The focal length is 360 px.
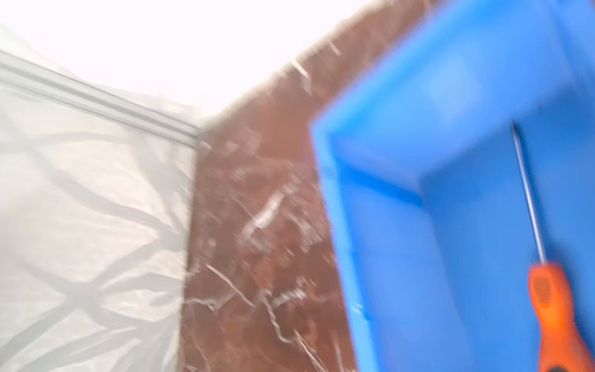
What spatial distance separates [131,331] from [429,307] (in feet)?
1.79

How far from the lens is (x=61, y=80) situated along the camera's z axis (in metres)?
0.62

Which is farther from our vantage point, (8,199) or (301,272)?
(8,199)

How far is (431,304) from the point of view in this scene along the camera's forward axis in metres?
0.22

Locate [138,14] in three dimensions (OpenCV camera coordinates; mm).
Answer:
(-194, -199, 503)

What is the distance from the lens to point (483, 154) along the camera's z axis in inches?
9.97

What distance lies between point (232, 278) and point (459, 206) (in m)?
0.33

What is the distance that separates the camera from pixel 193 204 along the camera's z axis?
637 millimetres

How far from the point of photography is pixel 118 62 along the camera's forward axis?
58.9 cm

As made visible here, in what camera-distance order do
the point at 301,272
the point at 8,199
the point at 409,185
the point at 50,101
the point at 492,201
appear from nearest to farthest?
the point at 492,201 < the point at 409,185 < the point at 301,272 < the point at 8,199 < the point at 50,101

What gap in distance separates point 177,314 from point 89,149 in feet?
0.96

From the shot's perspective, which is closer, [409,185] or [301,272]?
[409,185]

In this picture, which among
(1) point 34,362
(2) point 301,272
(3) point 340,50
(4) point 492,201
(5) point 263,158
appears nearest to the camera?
(4) point 492,201

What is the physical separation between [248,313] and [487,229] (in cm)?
31.1

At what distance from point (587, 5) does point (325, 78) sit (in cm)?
31.6

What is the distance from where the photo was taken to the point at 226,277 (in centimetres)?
50.5

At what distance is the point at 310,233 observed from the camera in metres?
0.39

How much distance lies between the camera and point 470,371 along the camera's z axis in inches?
8.40

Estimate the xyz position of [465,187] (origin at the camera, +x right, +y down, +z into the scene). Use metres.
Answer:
(0.130, 0.002, 0.259)

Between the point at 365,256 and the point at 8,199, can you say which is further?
the point at 8,199

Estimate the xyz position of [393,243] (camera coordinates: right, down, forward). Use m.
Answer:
(0.064, 0.037, 0.227)

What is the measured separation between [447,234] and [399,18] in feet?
0.71

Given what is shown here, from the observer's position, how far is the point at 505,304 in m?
0.22
